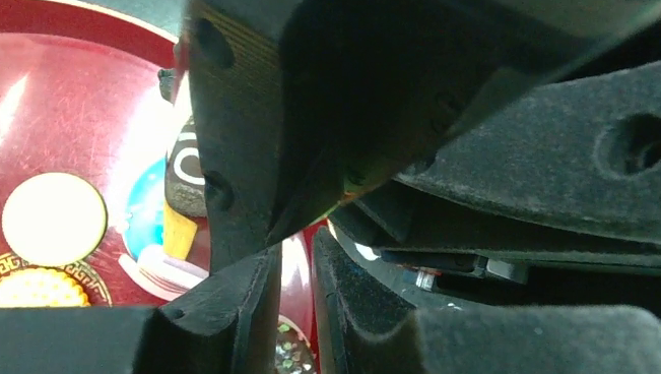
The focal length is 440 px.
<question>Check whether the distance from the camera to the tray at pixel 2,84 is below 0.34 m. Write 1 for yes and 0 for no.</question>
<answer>1</answer>
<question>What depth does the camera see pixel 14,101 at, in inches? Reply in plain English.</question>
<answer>The estimated depth of pixel 14,101 from the camera is 7.9 in.</answer>
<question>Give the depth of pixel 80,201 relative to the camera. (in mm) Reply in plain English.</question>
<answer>The depth of pixel 80,201 is 202 mm.</answer>
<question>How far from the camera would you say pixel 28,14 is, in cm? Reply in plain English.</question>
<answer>Pixel 28,14 appears at a camera distance of 19.2 cm.</answer>
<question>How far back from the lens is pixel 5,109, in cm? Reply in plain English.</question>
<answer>From the viewpoint of this photo, pixel 5,109 is 20.0 cm away.</answer>
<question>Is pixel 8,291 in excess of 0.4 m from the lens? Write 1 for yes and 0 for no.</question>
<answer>0</answer>
